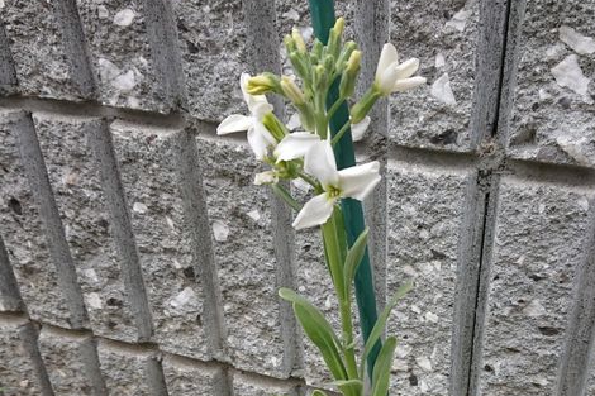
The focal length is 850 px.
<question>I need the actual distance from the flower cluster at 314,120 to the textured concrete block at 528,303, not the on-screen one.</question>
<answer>Approx. 24.0 cm.</answer>
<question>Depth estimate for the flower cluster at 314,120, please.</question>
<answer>Approx. 41.8 cm.</answer>
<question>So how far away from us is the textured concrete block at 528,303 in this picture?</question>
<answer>Approx. 59.3 cm.</answer>
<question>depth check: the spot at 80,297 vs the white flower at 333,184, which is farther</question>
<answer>The spot at 80,297.</answer>
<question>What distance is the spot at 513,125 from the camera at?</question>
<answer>Approx. 54.3 cm.</answer>
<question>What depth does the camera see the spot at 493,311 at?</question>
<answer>Approx. 60.6 cm.</answer>
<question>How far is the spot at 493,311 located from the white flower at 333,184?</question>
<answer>Approx. 23.5 cm.</answer>
